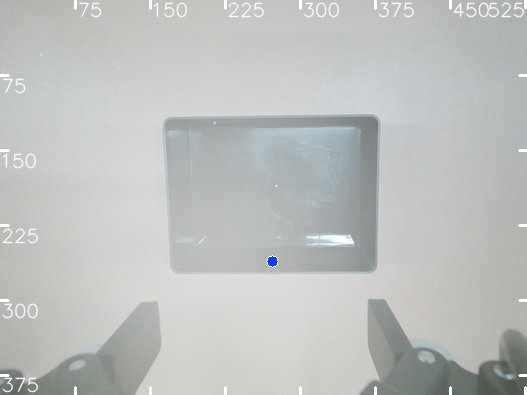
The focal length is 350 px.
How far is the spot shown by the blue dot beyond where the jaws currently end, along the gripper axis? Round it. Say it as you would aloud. sixteen inches
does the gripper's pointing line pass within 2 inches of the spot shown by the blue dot no
